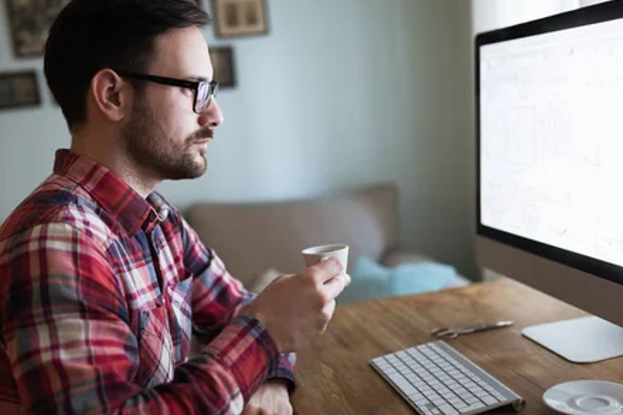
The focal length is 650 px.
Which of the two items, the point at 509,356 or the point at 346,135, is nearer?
the point at 509,356

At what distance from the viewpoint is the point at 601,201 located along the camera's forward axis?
1077mm

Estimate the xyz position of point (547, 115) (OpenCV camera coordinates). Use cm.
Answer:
(42, -16, 119)

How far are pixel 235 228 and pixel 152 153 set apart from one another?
1.62 m

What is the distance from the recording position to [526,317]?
137 centimetres

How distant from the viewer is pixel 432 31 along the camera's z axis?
9.93 feet

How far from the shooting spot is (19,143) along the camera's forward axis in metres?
2.76

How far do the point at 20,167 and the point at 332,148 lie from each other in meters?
1.38

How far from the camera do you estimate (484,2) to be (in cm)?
265

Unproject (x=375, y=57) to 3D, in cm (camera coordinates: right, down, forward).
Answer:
(29, -68, 299)

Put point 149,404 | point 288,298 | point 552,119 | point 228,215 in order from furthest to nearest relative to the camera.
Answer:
point 228,215, point 552,119, point 288,298, point 149,404

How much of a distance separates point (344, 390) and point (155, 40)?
2.18 feet

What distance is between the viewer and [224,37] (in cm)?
283

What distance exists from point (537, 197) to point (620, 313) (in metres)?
0.27

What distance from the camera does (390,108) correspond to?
305 centimetres

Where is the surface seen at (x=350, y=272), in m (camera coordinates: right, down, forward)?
(0.15, 0.26, 2.56)

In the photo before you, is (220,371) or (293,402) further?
(293,402)

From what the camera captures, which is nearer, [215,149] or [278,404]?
[278,404]

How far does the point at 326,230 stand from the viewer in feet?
9.04

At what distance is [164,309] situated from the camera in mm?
1113

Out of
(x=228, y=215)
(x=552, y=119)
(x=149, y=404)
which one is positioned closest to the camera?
(x=149, y=404)

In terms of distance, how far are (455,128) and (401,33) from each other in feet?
1.68

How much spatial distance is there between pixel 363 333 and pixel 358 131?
178 centimetres
